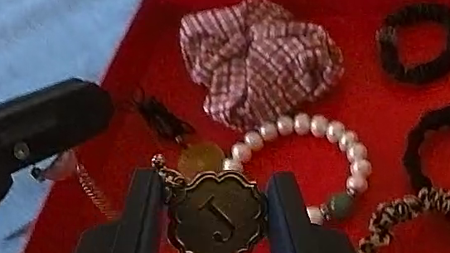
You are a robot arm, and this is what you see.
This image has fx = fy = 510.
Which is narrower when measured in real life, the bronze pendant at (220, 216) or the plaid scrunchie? The bronze pendant
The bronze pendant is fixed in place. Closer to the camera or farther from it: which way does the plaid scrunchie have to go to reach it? Closer
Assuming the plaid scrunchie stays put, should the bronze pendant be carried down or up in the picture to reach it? Up
